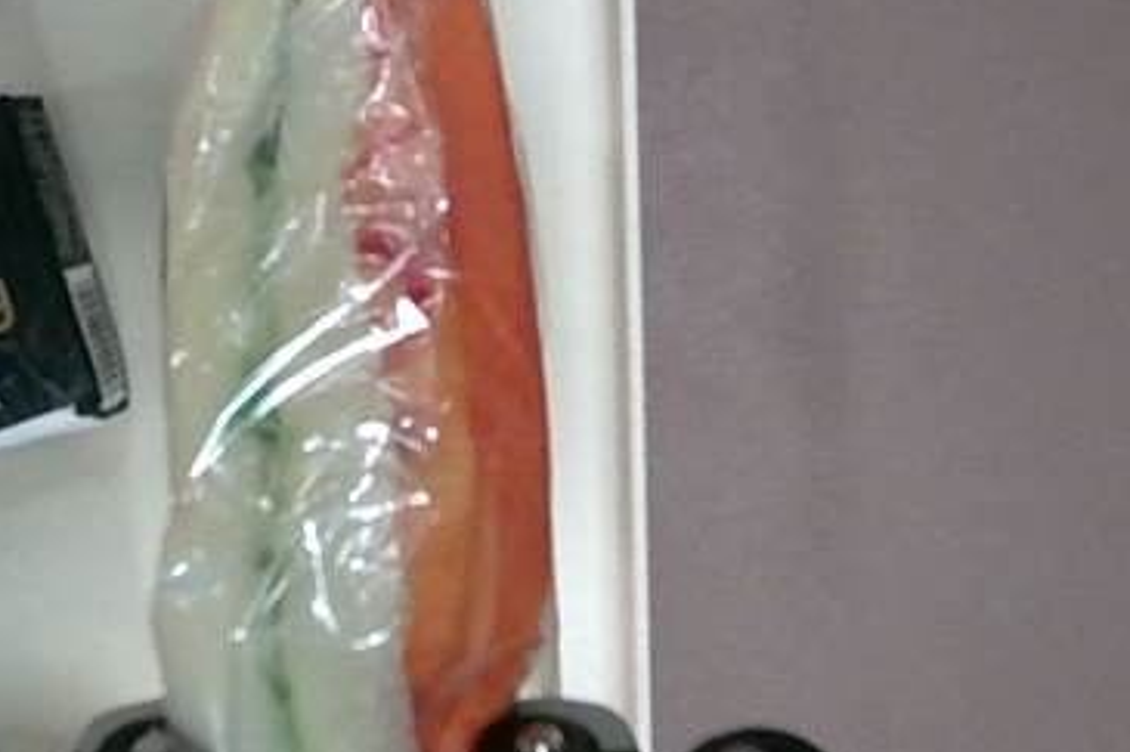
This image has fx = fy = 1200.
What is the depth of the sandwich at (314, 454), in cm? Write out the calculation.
Actual span ≈ 4.0 cm
Opposite edges: (171, 454), (546, 454)
Apparent span = 546 - 171 = 375 px
Distance from the camera = focal length * actual span / apparent span = 1200 * 4.0 / 375 = 12.8 cm
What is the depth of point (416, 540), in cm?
11.8
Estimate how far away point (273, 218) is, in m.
0.132
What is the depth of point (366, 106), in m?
0.135
